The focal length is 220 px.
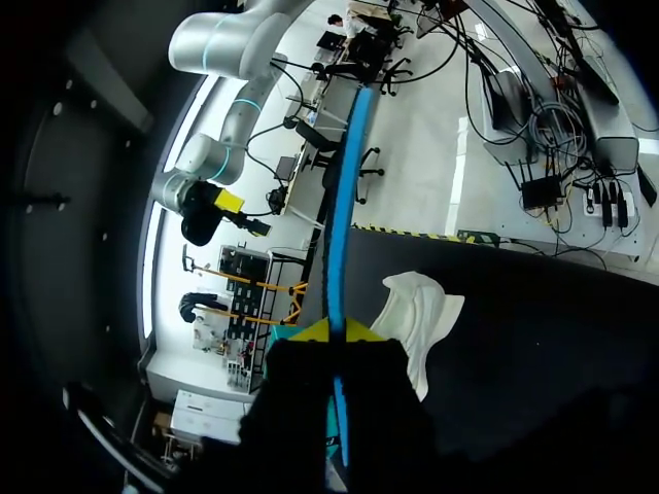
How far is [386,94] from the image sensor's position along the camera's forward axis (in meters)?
2.483

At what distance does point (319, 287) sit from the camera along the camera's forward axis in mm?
833

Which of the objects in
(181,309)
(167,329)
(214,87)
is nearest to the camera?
(181,309)

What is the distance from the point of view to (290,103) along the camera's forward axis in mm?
2882

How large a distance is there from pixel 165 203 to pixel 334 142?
2048 mm

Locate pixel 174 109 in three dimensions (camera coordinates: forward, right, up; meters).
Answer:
(2.000, -2.262, 1.878)

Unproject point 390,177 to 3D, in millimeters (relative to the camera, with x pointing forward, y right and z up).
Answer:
(2015, 553, 634)

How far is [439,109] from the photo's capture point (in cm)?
148.0

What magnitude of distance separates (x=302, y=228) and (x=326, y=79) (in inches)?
98.22

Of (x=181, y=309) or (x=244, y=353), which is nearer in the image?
(x=181, y=309)

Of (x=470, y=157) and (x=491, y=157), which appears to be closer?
(x=491, y=157)

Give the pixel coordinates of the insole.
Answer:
(340, 205)

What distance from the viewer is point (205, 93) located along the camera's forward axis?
2215 millimetres

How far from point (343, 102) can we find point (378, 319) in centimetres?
385.8

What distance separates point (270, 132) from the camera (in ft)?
9.567

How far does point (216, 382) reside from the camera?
2755mm

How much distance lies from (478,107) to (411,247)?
1.442 m

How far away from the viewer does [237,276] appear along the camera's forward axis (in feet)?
8.361
